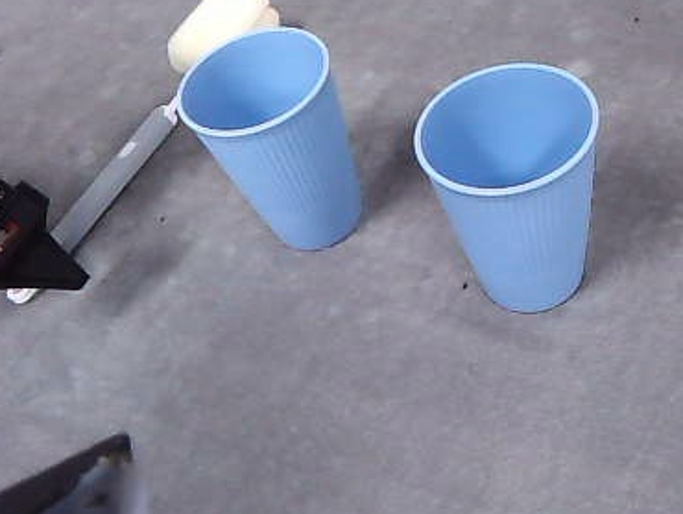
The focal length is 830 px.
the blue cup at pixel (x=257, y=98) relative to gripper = 97 mm to the left / 9 mm up / 355 mm forward.
